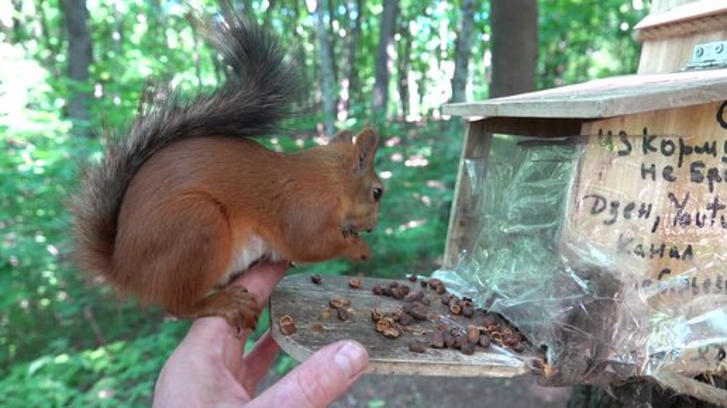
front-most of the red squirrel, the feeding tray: The feeding tray
